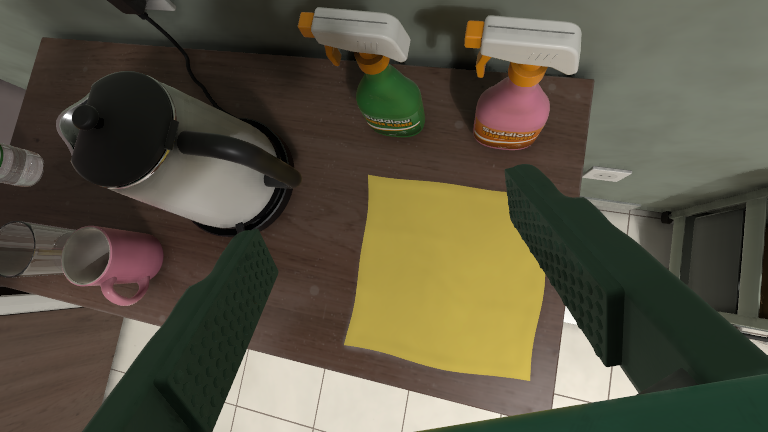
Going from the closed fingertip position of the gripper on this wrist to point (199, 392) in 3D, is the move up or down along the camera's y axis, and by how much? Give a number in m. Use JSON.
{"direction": "down", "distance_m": 0.042}

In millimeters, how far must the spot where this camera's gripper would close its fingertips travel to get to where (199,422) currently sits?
86

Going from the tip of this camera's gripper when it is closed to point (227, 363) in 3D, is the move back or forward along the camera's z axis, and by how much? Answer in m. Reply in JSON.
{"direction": "back", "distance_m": 0.039}

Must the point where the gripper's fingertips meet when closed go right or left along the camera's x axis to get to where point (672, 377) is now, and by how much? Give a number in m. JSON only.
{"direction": "right", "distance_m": 0.045}

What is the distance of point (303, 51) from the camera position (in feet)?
1.951

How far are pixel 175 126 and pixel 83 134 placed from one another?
0.097 m

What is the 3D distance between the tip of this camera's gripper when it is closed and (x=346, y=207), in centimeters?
39.5

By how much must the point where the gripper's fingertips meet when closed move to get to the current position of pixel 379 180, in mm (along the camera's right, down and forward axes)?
(-6, -53, 387)

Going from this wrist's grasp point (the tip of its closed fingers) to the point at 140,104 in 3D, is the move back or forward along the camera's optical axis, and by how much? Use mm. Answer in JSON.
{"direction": "forward", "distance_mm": 210}

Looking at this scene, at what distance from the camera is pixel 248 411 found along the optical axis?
1338 millimetres

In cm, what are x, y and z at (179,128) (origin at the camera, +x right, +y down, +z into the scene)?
(-20.0, -8.6, 36.6)

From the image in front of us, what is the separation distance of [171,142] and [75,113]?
88 mm

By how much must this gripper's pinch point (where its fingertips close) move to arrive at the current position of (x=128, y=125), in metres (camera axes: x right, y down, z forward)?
(-0.242, -0.088, 0.207)

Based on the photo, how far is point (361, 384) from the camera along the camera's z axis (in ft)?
4.197

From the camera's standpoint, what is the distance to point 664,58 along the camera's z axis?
45.2 centimetres

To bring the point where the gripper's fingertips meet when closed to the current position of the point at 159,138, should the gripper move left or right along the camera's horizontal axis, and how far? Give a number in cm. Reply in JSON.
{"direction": "left", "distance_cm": 21.1}

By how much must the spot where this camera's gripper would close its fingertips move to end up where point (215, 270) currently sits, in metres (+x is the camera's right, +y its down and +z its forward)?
(-0.055, 0.015, -0.024)

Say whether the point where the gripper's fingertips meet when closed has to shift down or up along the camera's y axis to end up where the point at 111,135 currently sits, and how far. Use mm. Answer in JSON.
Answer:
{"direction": "up", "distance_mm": 79}

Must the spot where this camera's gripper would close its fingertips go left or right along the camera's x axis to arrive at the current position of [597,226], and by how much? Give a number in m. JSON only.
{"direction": "right", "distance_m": 0.052}

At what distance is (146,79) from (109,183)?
107 millimetres
